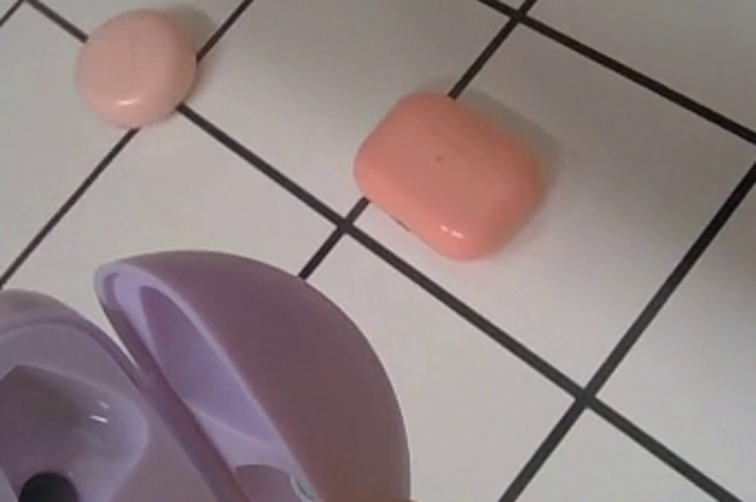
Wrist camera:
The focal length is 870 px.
In reality, the shut coral case at 448,175 is 5.9 centimetres wide.
Between the shut coral case at 448,175 and the open purple charging case at 120,428, the one closer to the camera is the open purple charging case.
The estimated depth of the pale pink case at 135,67 from the camera is 33.3 centimetres.
